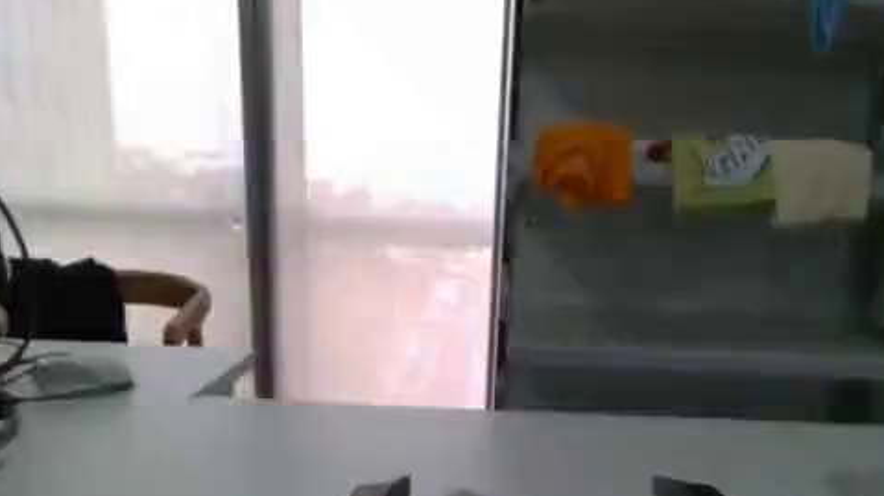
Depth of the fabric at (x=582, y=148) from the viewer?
111.2 centimetres.
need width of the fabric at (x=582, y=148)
17.8 centimetres.
